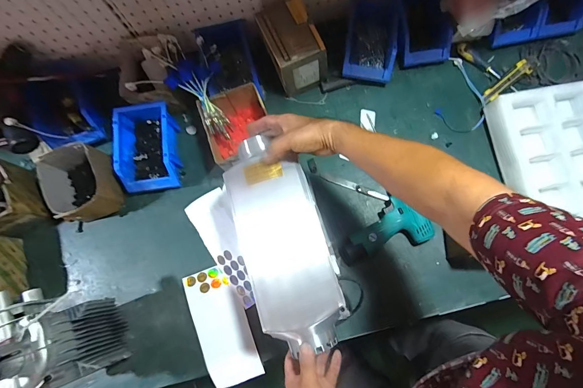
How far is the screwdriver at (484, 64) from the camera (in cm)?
81.0
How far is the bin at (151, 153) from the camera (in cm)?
73.7
